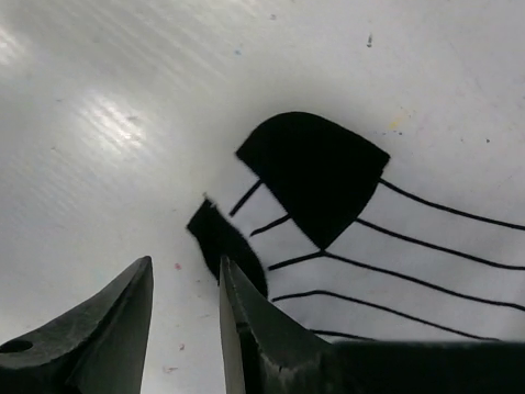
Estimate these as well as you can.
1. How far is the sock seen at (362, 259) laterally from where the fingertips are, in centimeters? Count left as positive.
-7.4
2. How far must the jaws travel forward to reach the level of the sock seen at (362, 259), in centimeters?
2.2
